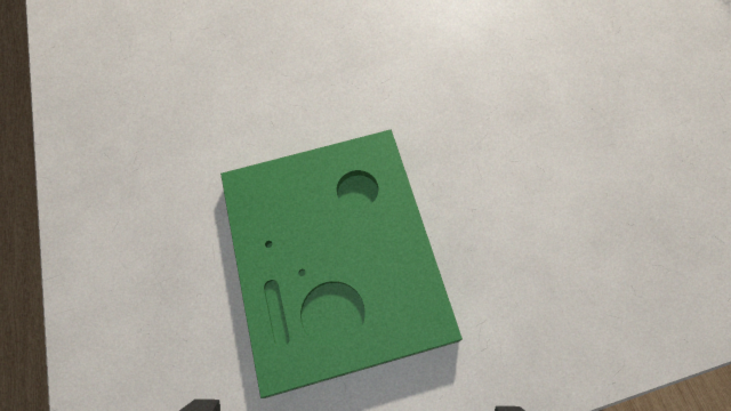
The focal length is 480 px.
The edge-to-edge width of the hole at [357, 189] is 3.1 cm.
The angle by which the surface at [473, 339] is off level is 0°.
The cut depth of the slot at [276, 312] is 0.4 cm.
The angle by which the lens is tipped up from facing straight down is 21°.
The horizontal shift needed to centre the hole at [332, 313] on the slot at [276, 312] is 3.8 cm.
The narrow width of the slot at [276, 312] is 1.0 cm.
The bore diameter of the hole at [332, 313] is 4.3 cm.
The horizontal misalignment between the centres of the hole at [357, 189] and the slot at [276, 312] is 10.5 cm.
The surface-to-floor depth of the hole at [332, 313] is 0.5 cm.
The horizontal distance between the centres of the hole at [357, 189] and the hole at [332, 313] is 9.2 cm.
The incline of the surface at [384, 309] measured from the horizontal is 0°.
